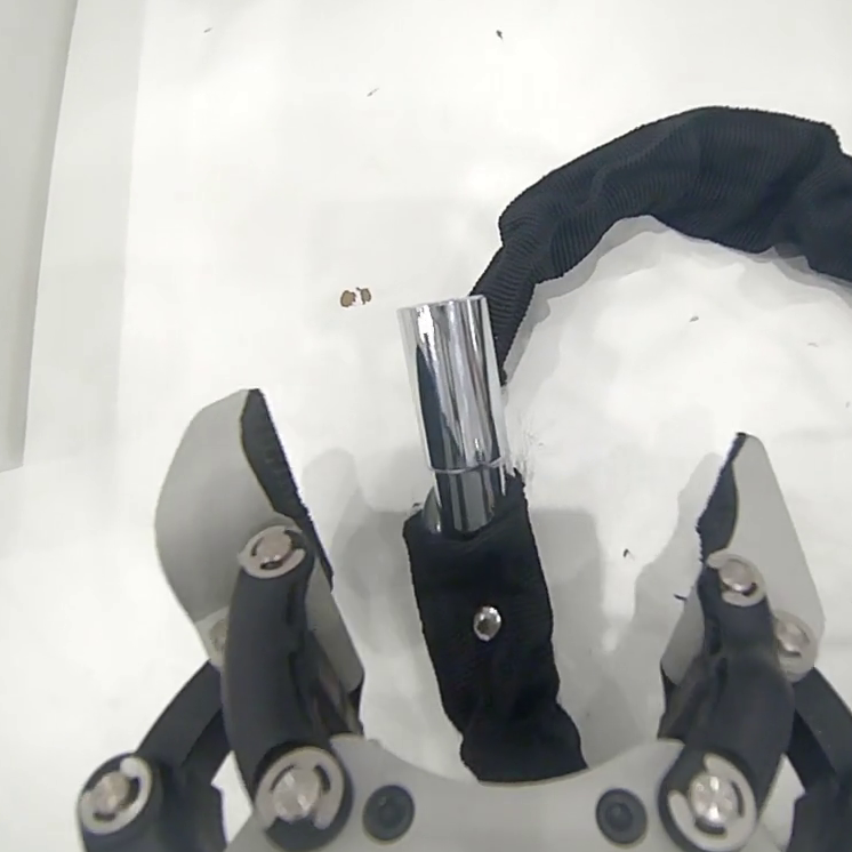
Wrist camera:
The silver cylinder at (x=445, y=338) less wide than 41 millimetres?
Yes.

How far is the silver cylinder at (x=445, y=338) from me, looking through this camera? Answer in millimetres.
Roughly 110 millimetres.

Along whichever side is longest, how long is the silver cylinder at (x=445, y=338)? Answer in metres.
0.05 metres.

